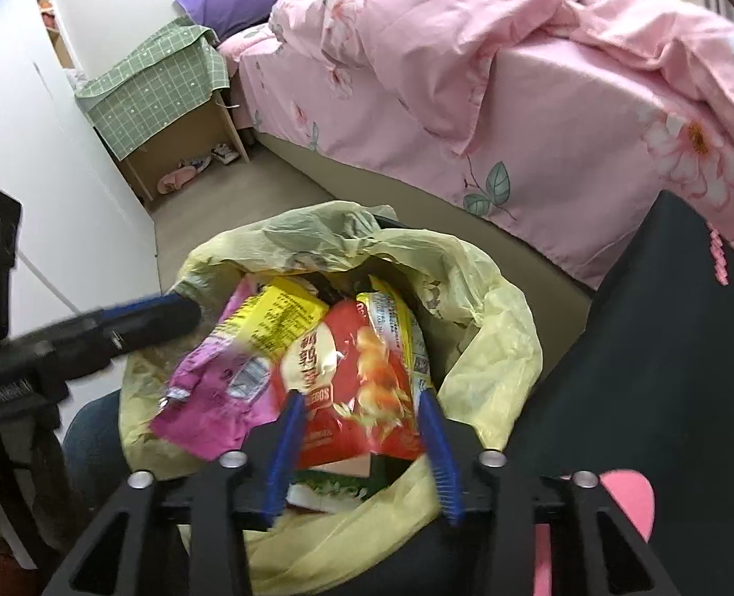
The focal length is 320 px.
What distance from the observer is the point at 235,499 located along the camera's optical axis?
6.2cm

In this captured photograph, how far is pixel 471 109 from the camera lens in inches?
12.63

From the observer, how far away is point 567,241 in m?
0.337

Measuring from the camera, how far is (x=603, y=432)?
8.6 cm

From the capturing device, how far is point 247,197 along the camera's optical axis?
4.006 feet

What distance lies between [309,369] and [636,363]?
166mm

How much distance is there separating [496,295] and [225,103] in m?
1.628

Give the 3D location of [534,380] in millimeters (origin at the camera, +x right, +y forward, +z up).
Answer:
(65, 110, -31)

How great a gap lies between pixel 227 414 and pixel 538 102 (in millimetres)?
392

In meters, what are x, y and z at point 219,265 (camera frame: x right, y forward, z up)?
(-0.101, 0.204, 0.023)

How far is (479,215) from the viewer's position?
45.9 cm

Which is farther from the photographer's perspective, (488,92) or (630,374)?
(488,92)

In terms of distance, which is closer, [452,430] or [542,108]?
[452,430]

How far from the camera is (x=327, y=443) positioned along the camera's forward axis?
0.486ft

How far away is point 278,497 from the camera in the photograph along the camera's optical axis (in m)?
0.068

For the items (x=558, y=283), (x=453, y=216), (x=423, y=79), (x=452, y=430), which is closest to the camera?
(x=452, y=430)

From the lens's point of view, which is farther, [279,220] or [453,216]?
[453,216]

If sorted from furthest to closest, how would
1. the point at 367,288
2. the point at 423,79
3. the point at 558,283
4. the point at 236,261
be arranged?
the point at 558,283
the point at 423,79
the point at 367,288
the point at 236,261

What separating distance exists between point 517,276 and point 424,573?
459 millimetres

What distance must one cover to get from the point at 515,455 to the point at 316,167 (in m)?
1.026

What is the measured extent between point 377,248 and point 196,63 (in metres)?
1.424

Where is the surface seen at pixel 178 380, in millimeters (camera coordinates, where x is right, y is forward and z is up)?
(-103, 150, -43)

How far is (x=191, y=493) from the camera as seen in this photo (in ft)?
0.206
